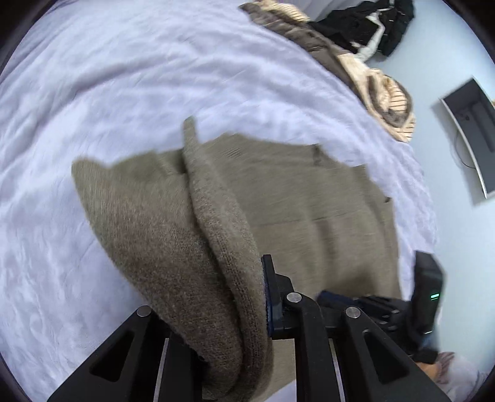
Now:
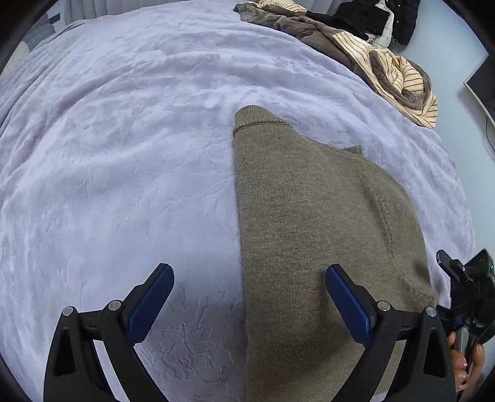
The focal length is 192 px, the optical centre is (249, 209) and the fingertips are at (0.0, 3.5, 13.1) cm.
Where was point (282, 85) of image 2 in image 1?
[308, 105]
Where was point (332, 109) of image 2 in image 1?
[344, 133]
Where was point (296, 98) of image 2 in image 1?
[320, 120]
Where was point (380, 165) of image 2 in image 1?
[374, 179]
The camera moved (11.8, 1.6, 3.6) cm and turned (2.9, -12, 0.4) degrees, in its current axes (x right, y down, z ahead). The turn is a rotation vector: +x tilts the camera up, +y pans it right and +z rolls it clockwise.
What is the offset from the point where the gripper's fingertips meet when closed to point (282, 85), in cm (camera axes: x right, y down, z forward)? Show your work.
Match in image 1: (308, 105)
Lens distortion: too large to triangulate
Estimated depth: about 24.5 cm
Right of the camera: about 5.1 cm
Down from the camera: about -19.1 cm
Offset = (right, down, depth) - fingertips = (5.1, -19.1, 24.5) - (0.0, 3.5, 13.1) = (5.1, -22.6, 11.4) cm
If I closed now, would that point be between the fingertips? no
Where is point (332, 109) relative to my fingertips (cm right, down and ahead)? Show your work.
Match in image 1: (344, 133)
Lens distortion: too large to triangulate
Estimated depth: about 23.5 cm
Right of the camera: about 12.2 cm
Down from the camera: about -14.8 cm
Offset = (right, down, depth) - fingertips = (12.2, -14.8, 23.5) - (0.0, 3.5, 13.1) = (12.2, -18.3, 10.4) cm
If I closed now, would that point be between the fingertips? no
